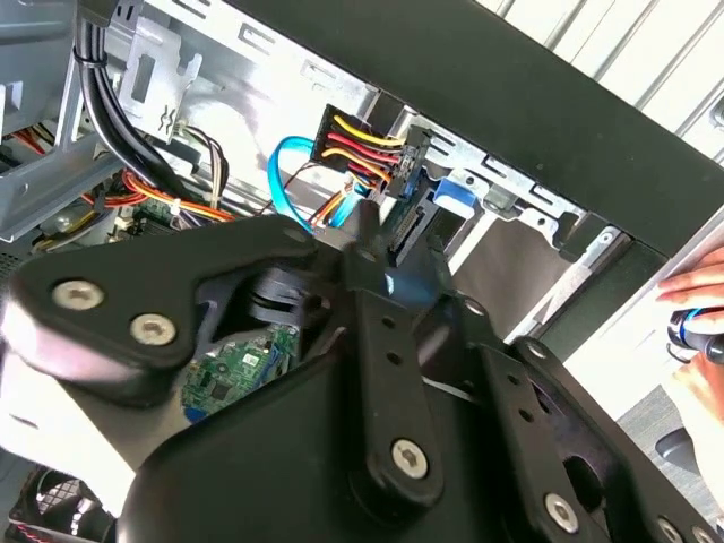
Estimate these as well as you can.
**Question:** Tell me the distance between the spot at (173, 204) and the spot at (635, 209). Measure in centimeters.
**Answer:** The spot at (635, 209) lies at a distance from the spot at (173, 204) of about 22.0 centimeters.

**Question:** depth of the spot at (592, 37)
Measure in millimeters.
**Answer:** The range from the camera to the spot at (592, 37) is 292 millimeters.

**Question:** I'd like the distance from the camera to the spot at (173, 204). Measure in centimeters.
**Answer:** Seen from the camera, the spot at (173, 204) lies at a depth of 24.5 centimeters.

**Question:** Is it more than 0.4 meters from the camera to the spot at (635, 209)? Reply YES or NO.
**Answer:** NO.

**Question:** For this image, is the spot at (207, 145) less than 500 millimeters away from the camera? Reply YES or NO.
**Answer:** YES.

